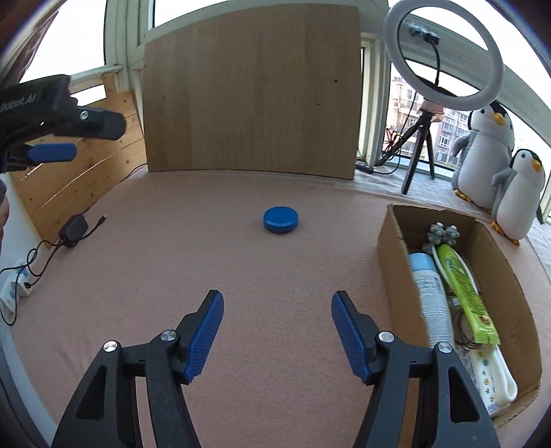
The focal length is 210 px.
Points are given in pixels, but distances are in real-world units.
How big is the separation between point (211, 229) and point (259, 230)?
0.071 metres

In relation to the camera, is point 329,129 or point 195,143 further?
point 195,143

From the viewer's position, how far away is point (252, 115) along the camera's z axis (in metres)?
0.388

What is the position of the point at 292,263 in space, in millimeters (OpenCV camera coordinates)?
(19, 28, 248)

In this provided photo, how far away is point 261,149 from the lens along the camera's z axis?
0.424 meters

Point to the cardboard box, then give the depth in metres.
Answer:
[391, 238], 0.206 metres

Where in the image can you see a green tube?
[463, 289]

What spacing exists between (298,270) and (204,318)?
0.542 feet

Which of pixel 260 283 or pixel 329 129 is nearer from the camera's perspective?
pixel 260 283

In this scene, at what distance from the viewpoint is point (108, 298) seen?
0.675ft

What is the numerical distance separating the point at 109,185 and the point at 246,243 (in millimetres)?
494

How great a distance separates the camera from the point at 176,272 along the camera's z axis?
241 mm

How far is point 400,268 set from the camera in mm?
175

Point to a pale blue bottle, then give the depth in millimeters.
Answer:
(430, 296), 155 millimeters

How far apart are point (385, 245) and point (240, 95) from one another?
397mm

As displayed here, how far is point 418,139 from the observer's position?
0.333m

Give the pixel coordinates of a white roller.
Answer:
(443, 234)

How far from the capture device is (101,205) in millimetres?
397

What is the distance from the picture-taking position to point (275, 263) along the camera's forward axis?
0.818 ft

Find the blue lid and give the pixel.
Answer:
(281, 220)

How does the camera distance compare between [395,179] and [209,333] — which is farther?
[395,179]

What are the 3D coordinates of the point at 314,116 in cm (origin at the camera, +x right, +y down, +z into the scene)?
(7.4, -24.1, 36.3)
